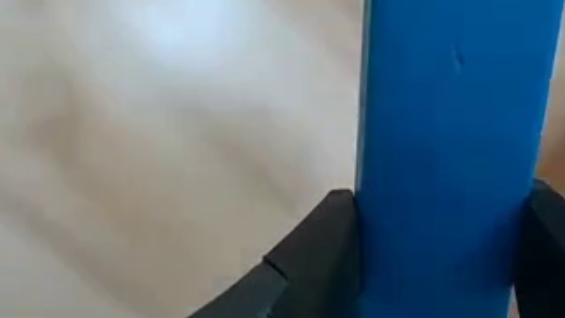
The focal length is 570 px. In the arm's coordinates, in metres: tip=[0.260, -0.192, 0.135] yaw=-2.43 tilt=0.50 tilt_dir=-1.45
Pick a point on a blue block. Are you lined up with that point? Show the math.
Blue block: pixel (457, 169)
Where the gripper would land: (413, 213)
Error right in the image ≈ -0.001 m
Error up in the image ≈ 0.010 m
Image right, in the arm's axes = (cos(yaw), sin(yaw)) = (cos(-2.43), sin(-2.43)) = (-0.757, -0.653)
Image up, in the arm's axes = (-sin(yaw), cos(yaw)) = (0.653, -0.757)
Move = error right * image right + error up * image up = -0.001 * (-0.757, -0.653) + 0.010 * (0.653, -0.757) = (0.007, -0.007) m
New position = tip + move = (0.260, -0.192) + (0.007, -0.007) = (0.267, -0.199) m
Distance to move = sqrt(0.007^2 + (-0.007)^2) = 0.010 m
Lined up (within 0.02 m)? 0.010 < 0.02, so yes
